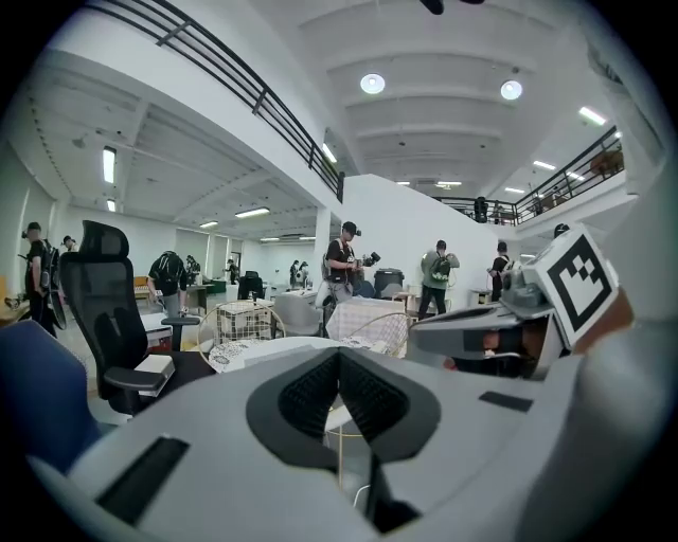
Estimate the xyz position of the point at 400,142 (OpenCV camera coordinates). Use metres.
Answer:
(2.383, -4.817, 4.843)

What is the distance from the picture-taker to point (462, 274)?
3.120 meters

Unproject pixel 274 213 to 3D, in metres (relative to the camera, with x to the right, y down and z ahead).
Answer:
(-1.843, -1.668, 4.377)

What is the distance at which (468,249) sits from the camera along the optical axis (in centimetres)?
312.6

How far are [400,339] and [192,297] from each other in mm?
4111

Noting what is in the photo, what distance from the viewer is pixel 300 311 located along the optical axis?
1275mm

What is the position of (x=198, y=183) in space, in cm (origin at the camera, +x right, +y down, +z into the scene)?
(-280.0, -174.4, 237.7)

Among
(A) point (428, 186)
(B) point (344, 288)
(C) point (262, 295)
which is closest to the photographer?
(B) point (344, 288)

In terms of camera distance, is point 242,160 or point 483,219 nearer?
point 242,160

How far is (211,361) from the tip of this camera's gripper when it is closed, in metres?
0.917

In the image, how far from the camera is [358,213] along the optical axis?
13.209 ft

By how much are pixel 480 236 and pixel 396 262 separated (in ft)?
7.252

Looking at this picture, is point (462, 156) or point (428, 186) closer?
point (462, 156)

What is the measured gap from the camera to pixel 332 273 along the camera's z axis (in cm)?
197.7

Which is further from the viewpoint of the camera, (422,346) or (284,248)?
(284,248)

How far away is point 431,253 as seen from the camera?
3.092m

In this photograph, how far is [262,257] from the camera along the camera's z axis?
5.894 meters

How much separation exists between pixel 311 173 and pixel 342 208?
5.266 ft

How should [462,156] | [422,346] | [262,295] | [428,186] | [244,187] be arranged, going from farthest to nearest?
[428,186] → [462,156] → [262,295] → [244,187] → [422,346]

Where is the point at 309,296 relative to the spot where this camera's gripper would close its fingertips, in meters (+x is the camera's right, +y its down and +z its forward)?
(-0.533, 0.459, 2.854)

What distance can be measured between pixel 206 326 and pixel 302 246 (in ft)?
15.601

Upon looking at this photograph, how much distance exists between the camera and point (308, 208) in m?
4.069

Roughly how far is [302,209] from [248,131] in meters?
2.775

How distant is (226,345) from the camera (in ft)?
2.669

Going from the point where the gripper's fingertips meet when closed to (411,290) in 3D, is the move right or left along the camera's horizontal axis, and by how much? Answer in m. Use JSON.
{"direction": "right", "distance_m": 1.552}

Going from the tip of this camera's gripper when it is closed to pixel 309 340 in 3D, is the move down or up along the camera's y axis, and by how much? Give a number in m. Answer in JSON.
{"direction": "down", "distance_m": 0.275}

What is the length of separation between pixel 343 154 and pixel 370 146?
1228 mm
